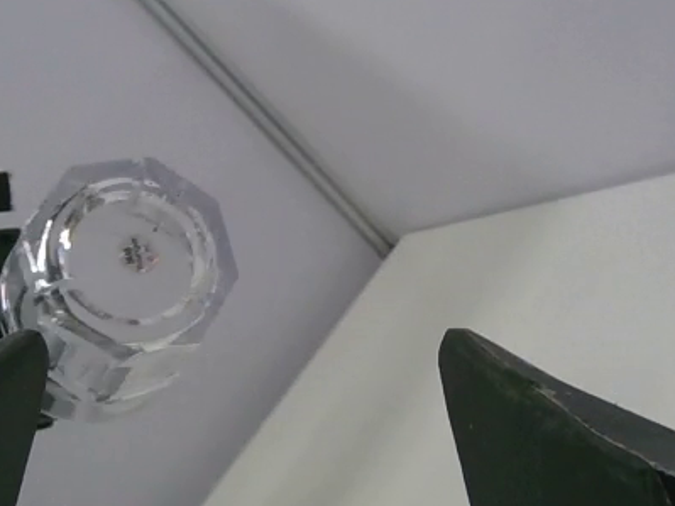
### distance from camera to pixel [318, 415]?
approx. 79.9cm

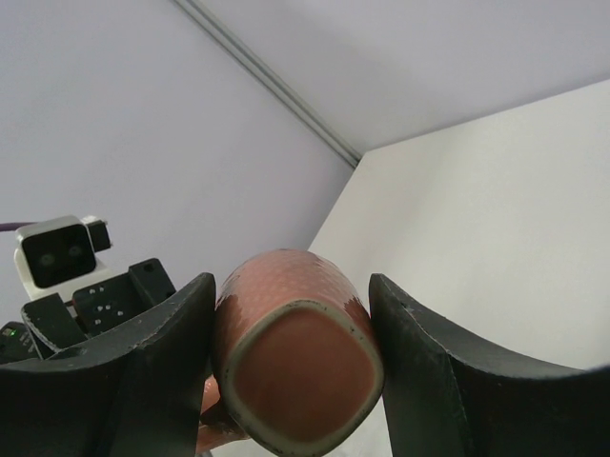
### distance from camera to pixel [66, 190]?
approx. 67.3cm

